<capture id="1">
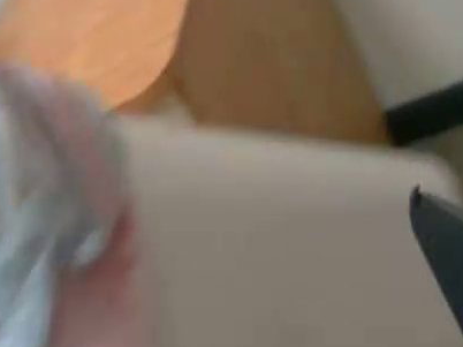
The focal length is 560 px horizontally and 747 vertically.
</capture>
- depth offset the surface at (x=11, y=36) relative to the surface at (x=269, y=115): 13.6 centimetres
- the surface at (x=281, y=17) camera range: 57.3 centimetres
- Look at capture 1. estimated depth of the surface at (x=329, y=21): 70.4 centimetres
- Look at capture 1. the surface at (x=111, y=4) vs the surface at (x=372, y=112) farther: The surface at (x=372, y=112)
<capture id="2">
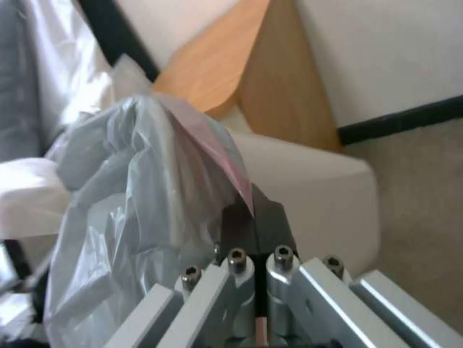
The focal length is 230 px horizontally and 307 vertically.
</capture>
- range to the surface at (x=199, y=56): 53.5 centimetres
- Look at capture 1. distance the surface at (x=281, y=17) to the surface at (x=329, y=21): 15.0 centimetres
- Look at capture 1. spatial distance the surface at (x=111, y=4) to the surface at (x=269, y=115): 16.3 centimetres
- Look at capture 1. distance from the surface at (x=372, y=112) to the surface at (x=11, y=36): 48.3 centimetres
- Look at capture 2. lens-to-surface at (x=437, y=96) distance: 57.9 centimetres
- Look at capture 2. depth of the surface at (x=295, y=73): 50.5 centimetres
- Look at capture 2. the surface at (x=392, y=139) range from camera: 65.6 centimetres
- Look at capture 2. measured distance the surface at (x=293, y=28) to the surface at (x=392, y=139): 38.3 centimetres
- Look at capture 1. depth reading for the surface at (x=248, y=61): 48.8 centimetres
